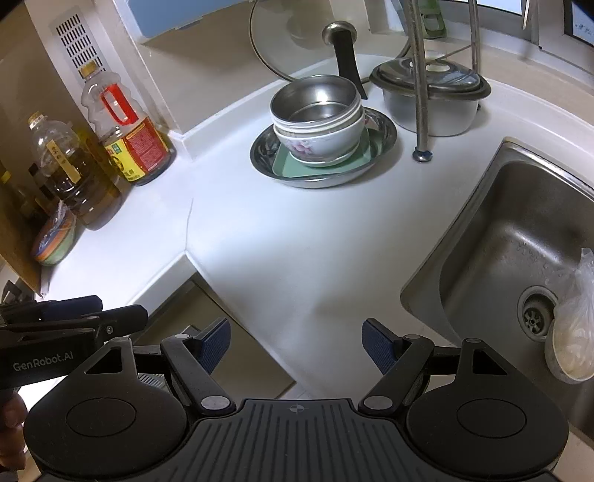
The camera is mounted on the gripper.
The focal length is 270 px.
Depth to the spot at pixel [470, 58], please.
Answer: 14.0in
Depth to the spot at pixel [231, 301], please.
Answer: 11.1in
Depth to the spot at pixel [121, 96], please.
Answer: 14.6in
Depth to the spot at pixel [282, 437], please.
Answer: 1.8in
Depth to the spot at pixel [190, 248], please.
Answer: 13.7in
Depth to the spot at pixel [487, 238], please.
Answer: 16.1in
